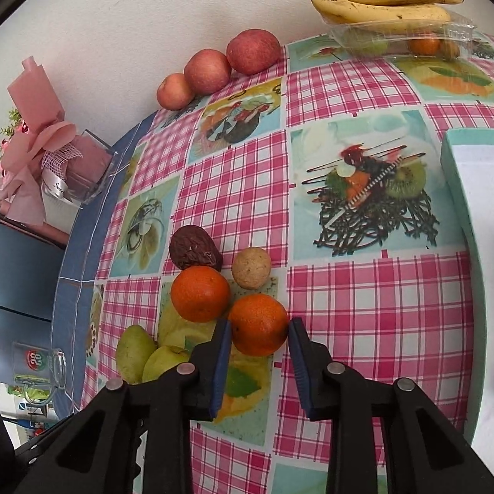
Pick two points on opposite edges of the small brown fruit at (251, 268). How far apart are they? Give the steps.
Physical size ≈ 2.4 cm
Opposite edges: (231, 268), (271, 268)
Size in the image = 271 - 231 = 40 px
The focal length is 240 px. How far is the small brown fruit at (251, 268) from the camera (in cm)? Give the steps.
Depth = focal length * physical size / size in the image = 240 * 2.4 / 40 = 14.4 cm
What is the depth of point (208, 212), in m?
0.202
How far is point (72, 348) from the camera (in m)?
0.292
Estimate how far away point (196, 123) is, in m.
0.266
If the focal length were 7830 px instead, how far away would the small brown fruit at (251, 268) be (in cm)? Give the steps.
Depth = focal length * physical size / size in the image = 7830 * 2.4 / 40 = 469.8 cm
